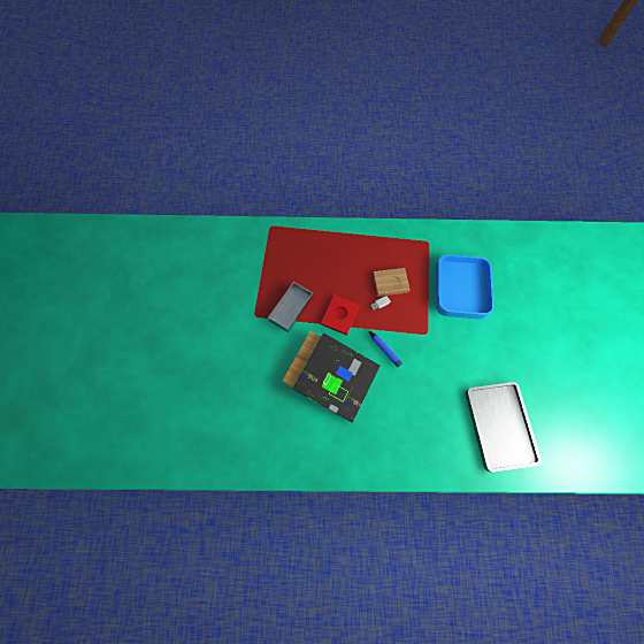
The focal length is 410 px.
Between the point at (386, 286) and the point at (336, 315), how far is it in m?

0.119

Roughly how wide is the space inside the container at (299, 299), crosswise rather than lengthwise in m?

0.043

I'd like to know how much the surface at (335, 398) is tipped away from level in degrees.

12

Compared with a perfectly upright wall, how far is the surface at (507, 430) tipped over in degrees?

90

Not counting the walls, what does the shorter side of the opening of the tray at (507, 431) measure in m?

0.088

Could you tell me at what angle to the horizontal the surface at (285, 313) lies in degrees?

1

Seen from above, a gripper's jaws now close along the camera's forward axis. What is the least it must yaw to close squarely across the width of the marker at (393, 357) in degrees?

51

